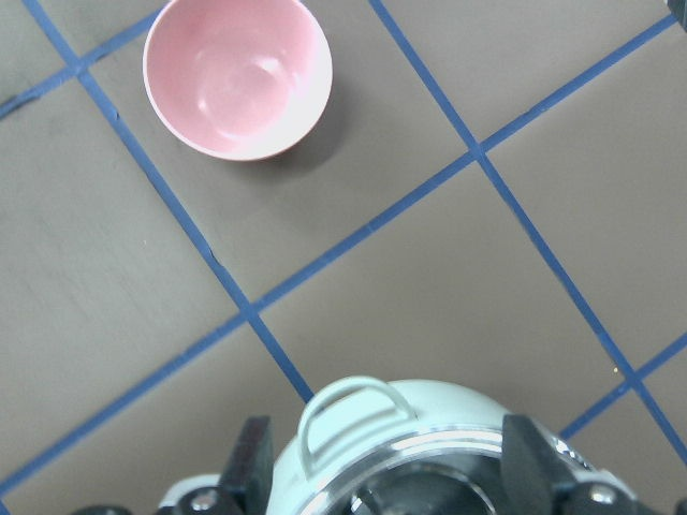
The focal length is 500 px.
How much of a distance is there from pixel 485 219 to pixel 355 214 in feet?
0.364

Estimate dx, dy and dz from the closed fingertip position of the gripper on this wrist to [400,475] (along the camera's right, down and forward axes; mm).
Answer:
(28, 108, 215)

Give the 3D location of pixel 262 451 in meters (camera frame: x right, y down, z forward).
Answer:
(-0.023, 0.053, 0.134)

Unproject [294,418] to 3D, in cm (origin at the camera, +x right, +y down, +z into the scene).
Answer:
(-4.3, 12.9, 39.4)

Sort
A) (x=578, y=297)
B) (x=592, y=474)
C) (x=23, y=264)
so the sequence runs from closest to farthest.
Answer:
1. (x=592, y=474)
2. (x=23, y=264)
3. (x=578, y=297)

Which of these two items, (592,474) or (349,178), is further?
(349,178)

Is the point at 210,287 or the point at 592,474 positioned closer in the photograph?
the point at 592,474

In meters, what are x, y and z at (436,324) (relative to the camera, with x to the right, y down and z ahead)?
(0.073, 0.056, 0.412)

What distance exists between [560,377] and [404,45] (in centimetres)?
31.1

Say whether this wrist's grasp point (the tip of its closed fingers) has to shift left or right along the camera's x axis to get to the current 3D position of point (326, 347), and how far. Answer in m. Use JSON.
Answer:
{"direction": "left", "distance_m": 0.029}

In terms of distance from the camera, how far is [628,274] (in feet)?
1.423

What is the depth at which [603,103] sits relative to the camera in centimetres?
43.9

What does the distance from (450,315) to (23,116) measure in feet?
1.221

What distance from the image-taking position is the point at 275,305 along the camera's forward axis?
39.7 cm

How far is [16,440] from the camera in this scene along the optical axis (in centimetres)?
37.0

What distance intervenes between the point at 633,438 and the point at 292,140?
1.258ft

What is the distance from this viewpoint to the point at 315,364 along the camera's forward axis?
0.398 metres

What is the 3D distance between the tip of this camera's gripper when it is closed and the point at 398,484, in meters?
0.246

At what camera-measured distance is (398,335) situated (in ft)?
1.337

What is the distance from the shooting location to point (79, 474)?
37.4 cm

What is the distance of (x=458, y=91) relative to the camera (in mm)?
423

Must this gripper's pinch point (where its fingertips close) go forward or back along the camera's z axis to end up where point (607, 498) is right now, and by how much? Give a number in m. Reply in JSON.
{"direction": "back", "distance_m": 0.057}

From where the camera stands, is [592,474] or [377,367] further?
[377,367]

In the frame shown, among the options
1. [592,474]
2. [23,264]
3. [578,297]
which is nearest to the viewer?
[592,474]

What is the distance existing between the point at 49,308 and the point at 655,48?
0.558 m

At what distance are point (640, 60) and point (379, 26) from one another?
239 mm

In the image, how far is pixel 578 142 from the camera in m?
0.434
